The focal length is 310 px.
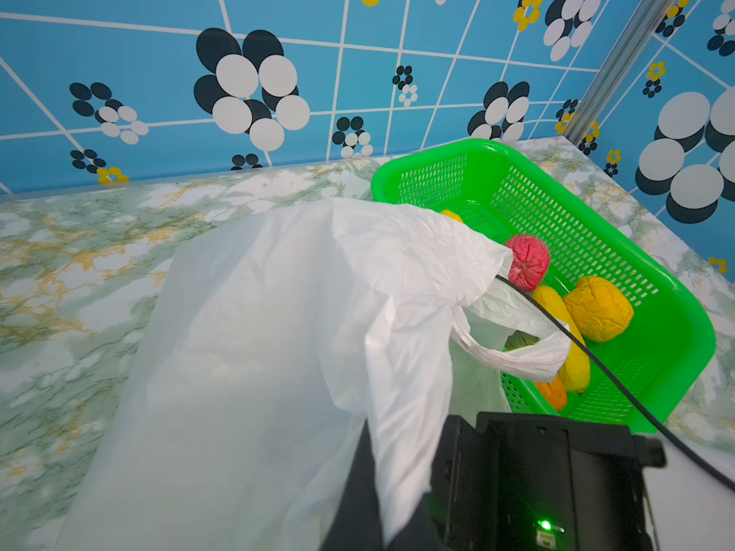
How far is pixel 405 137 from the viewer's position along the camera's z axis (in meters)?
0.603

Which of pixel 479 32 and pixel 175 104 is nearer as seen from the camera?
pixel 175 104

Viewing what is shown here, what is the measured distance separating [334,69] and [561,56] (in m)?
0.460

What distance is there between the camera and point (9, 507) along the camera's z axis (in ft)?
0.876

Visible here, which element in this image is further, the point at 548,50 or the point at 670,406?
the point at 548,50

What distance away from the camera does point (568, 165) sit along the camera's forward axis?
63.6 centimetres

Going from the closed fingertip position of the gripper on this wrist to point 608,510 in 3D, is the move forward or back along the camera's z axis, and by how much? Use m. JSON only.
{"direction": "forward", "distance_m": 0.028}

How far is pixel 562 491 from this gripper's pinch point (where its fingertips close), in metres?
0.095

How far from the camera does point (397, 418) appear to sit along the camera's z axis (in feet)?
0.263

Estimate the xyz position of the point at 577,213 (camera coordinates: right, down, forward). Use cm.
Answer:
(29.0, -8.1, 41.2)

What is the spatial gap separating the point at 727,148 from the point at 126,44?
93.5cm

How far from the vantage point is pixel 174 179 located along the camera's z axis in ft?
1.590

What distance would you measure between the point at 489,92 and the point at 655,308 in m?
0.450

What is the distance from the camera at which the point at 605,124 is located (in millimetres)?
667

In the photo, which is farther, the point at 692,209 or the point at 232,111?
the point at 692,209

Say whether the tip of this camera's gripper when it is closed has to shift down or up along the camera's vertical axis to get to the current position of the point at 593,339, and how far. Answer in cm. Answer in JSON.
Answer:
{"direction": "down", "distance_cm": 2.9}

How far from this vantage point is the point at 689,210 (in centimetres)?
56.8

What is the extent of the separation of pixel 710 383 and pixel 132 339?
2.298 ft

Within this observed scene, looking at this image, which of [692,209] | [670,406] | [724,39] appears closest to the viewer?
[670,406]

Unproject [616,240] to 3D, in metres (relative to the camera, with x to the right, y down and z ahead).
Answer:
(0.323, -0.042, 0.385)

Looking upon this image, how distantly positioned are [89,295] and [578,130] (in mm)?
959

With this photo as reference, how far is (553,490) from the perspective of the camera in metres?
0.134

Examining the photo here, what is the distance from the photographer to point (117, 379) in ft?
1.057

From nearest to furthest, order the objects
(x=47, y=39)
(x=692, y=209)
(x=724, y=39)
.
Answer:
(x=47, y=39) < (x=724, y=39) < (x=692, y=209)

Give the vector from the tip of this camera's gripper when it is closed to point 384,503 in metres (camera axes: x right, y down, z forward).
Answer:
(0.001, -0.002, -0.032)

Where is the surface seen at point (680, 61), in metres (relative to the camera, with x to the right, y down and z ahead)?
(0.583, -0.373, 0.526)

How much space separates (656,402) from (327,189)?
47.2cm
